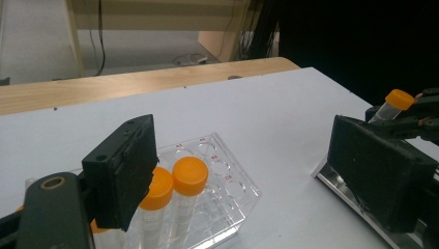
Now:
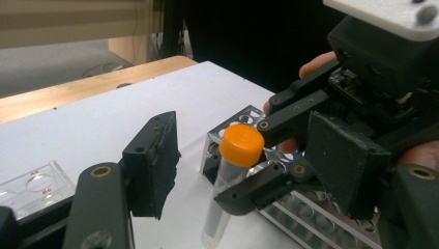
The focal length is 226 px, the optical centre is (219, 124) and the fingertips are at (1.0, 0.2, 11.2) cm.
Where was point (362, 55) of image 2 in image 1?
out of view
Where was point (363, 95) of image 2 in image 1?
out of view
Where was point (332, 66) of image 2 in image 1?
out of view
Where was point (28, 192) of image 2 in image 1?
[200, 154]
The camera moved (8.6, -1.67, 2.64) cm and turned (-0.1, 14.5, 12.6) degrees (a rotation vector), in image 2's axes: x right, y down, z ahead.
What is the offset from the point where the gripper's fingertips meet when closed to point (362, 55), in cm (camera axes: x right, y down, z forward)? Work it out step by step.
In image 1: out of view, so can't triangulate
Depth by eye ≈ 10.7 cm
Right of the camera = (x − centre x) × depth / focal length = (362 − 219) × 10.7 / 226 = 6.8 cm
Down from the camera = (y − centre y) × depth / focal length = (55 − 124) × 10.7 / 226 = -3.3 cm
From the fingertips = (right, down, depth) − fingertips = (6.8, -3.3, 10.7) − (1.0, 0.2, 11.2) = (5.8, -3.5, -0.5) cm
Between the fingers? no
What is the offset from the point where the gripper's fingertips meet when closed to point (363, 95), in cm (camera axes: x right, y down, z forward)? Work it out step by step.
In image 1: out of view, so can't triangulate
Depth by eye ≈ 12.7 cm
Right of the camera = (x − centre x) × depth / focal length = (363 − 219) × 12.7 / 226 = 8.1 cm
Down from the camera = (y − centre y) × depth / focal length = (95 − 124) × 12.7 / 226 = -1.6 cm
From the fingertips = (right, down, depth) − fingertips = (8.1, -1.6, 12.7) − (1.0, 0.2, 11.2) = (7.1, -1.8, 1.5) cm
Between the fingers? no
